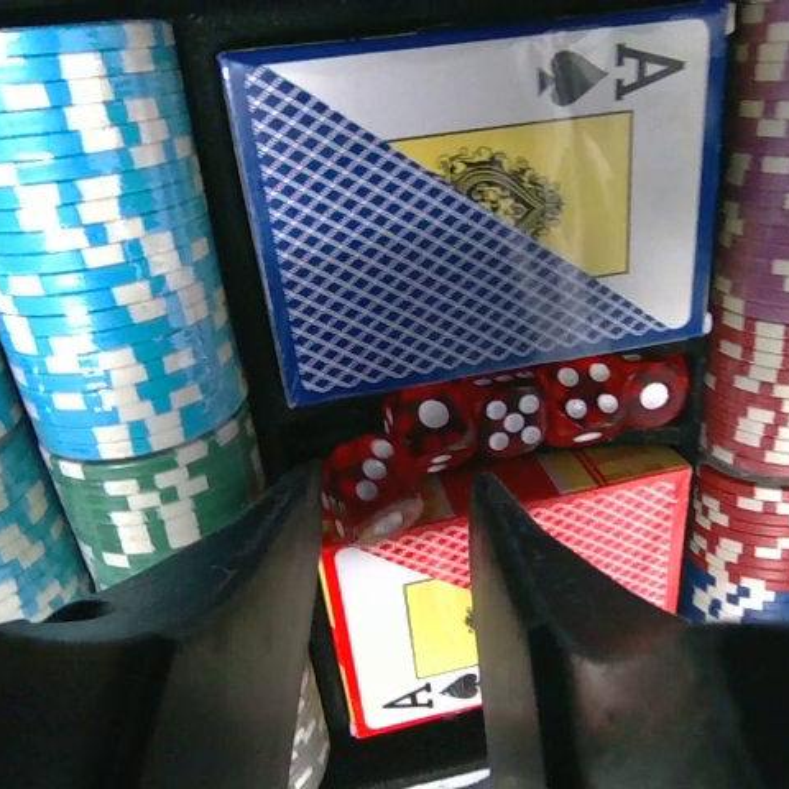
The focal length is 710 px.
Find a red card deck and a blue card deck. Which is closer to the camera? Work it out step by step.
Red card deck: at (587, 526), depth ≈ 17.2 cm
Blue card deck: at (456, 198), depth ≈ 13.1 cm
Compare the depths: 13.1 < 17.2
Closer: blue card deck
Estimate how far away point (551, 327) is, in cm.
14.6
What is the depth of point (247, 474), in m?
0.142
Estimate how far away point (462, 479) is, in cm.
16.9
